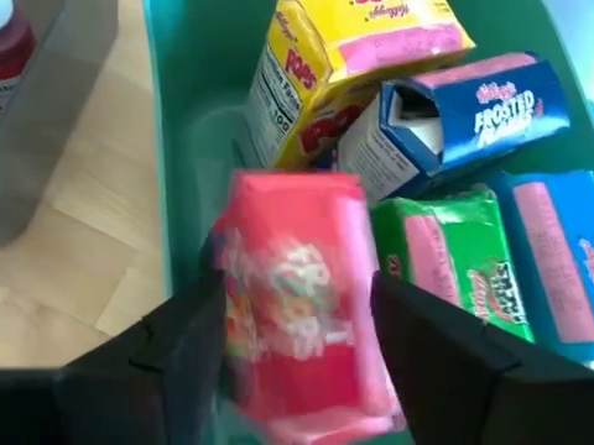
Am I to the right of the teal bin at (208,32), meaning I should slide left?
Yes.

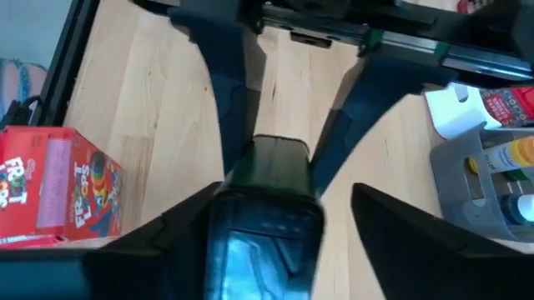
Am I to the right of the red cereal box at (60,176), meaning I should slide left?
Yes.

